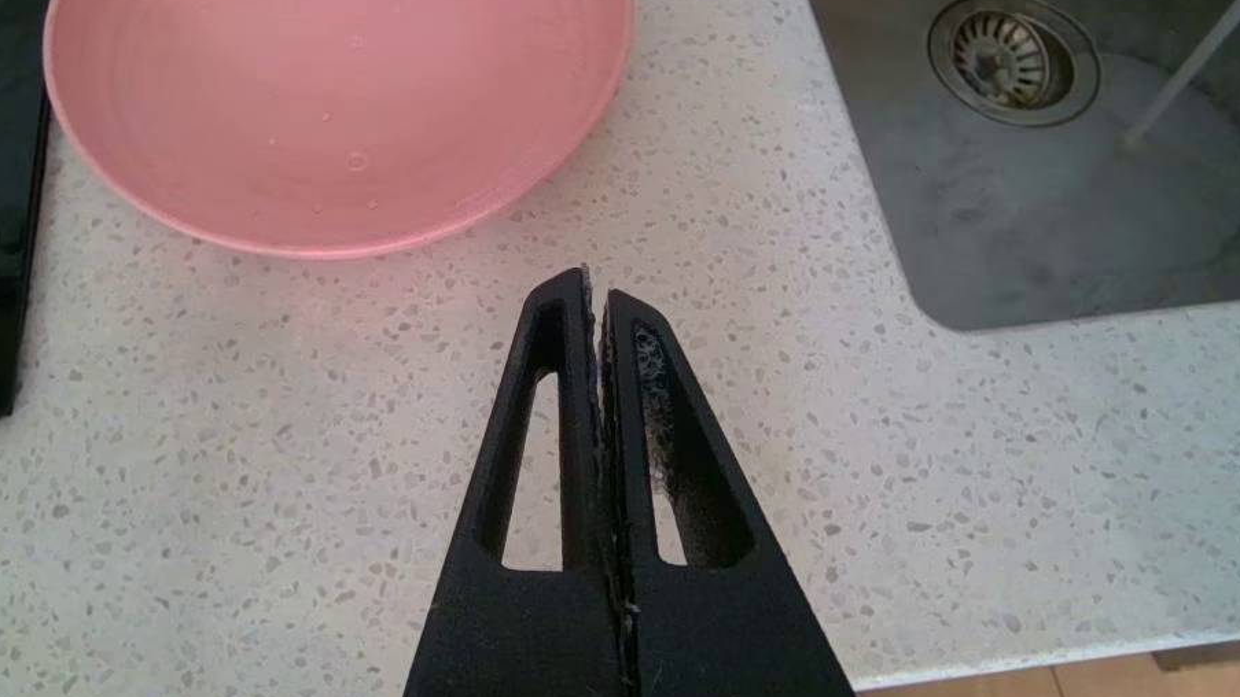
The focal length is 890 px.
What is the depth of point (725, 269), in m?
0.298
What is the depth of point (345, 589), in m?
0.252
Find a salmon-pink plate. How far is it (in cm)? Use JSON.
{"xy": [342, 10], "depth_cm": 35.2}
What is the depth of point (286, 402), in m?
0.277
